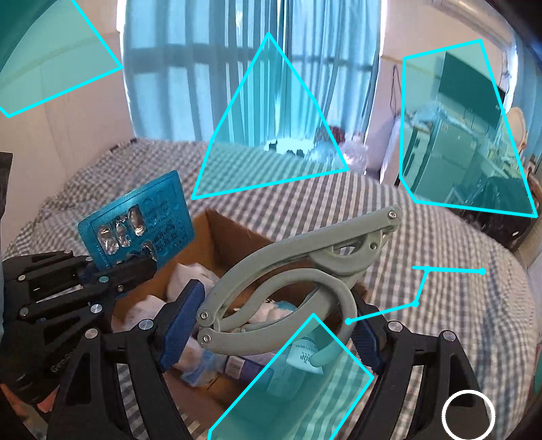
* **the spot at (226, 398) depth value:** 0.181 metres
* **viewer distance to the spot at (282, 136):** 2.138 metres
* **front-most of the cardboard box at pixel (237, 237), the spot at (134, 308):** The spot at (134, 308)
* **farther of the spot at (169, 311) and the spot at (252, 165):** The spot at (252, 165)
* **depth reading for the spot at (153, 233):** 0.141 metres
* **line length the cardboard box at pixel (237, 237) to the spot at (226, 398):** 0.204 metres
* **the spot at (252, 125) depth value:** 1.585 metres
